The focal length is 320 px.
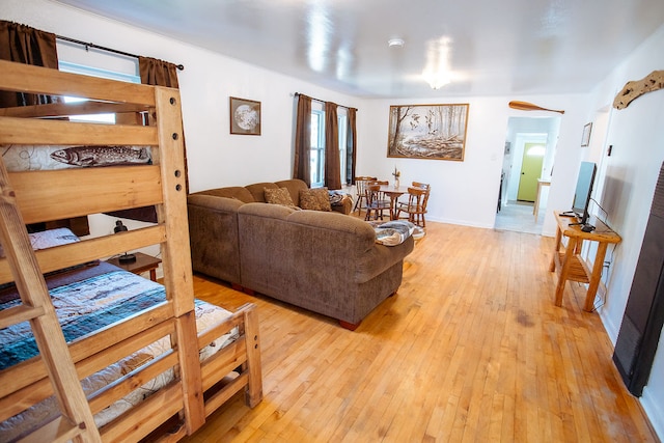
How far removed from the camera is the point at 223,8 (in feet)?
7.81

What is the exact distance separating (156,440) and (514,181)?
10535 mm

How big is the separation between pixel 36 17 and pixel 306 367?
3.17 meters

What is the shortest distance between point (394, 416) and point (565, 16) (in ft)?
9.50

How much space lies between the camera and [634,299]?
2.07m

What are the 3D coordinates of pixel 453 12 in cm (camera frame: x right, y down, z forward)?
(88, -150, 229)

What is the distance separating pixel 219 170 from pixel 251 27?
1.71 meters

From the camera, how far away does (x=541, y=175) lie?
29.9ft

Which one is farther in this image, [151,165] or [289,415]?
[289,415]

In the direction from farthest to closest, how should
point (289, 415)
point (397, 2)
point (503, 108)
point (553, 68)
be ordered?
point (503, 108), point (553, 68), point (397, 2), point (289, 415)

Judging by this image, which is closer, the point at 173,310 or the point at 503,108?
the point at 173,310

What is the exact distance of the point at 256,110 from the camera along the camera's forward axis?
428 centimetres

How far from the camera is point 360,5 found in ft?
7.23

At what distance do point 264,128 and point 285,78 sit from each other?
2.87 feet

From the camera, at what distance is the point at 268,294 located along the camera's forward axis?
2893 millimetres

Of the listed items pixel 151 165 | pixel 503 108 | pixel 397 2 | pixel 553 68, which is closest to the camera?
pixel 151 165

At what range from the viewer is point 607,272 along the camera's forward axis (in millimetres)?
2895

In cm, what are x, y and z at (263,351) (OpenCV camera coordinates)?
(-49, 92, 225)

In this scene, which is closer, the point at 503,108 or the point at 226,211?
the point at 226,211

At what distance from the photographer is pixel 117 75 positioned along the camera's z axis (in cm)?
284

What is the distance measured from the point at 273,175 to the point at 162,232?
12.1 feet

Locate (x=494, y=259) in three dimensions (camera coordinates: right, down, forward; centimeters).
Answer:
(218, 52, 427)

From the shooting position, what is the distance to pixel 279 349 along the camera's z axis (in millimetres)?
2266
